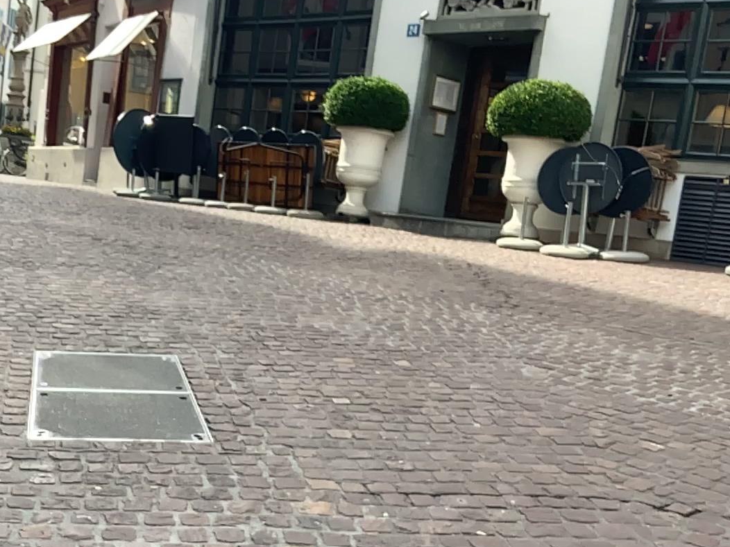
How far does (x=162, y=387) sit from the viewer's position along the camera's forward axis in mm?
4537

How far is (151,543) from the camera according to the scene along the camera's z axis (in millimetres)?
2966

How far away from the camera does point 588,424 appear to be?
4701 mm

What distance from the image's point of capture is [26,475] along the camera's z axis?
3360 mm

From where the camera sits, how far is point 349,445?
408 cm

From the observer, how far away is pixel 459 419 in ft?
15.0

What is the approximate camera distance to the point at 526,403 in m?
4.92
